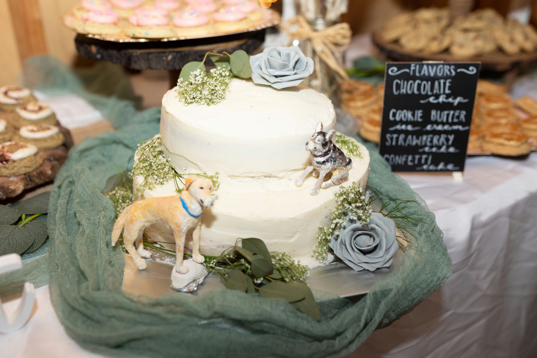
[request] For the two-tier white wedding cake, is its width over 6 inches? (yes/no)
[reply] yes
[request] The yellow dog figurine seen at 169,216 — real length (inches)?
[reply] 4.3 inches
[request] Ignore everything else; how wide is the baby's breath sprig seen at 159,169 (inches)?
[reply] 3.8 inches
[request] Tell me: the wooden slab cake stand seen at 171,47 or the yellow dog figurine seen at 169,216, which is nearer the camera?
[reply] the yellow dog figurine
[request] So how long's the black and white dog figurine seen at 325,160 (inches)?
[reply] 2.6 inches
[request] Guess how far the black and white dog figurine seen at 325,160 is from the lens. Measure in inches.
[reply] 22.9 inches
